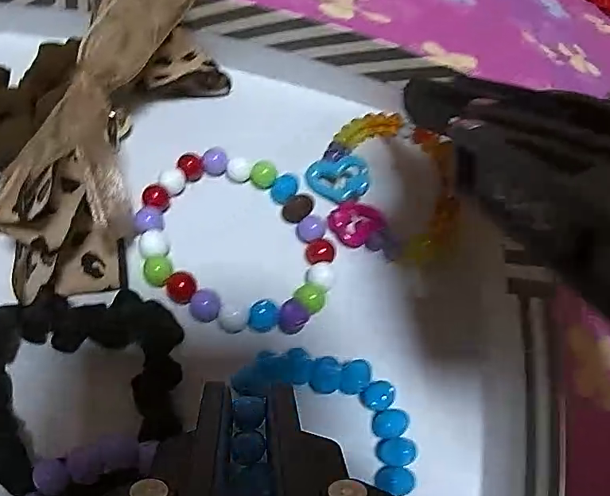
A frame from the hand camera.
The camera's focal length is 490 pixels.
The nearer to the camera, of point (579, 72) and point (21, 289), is point (21, 289).
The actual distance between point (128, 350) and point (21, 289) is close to 3.7 centimetres.
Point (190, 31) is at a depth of 19.0 centimetres.
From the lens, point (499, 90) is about 14.9 centimetres away.
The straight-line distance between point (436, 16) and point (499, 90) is 18.5 centimetres.
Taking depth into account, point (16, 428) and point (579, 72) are 42.2 centimetres apart.
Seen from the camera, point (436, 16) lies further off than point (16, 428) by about 18.9 centimetres.
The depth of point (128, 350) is 13.6 centimetres.
